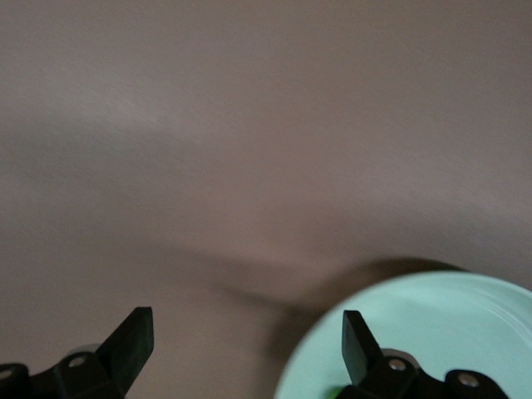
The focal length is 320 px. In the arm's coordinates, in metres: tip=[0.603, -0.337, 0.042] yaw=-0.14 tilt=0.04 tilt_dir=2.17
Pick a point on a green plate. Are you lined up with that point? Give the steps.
Green plate: at (440, 333)
Where the gripper would land: (254, 293)
Error right in the image ≈ 0.119 m
Error up in the image ≈ -0.026 m
Image right, in the arm's axes = (cos(yaw), sin(yaw)) = (cos(-0.14), sin(-0.14)) = (0.990, -0.140)
Image up, in the arm's axes = (-sin(yaw), cos(yaw)) = (0.140, 0.990)
Move = error right * image right + error up * image up = 0.119 * (0.990, -0.140) + (-0.026) * (0.140, 0.990) = (0.114, -0.042) m
Goal = tip + move = (0.603, -0.337) + (0.114, -0.042) = (0.717, -0.379) m
Distance to move = sqrt(0.114^2 + (-0.042)^2) = 0.121 m
Lined up (within 0.02 m)? 0.121 >= 0.02, so no
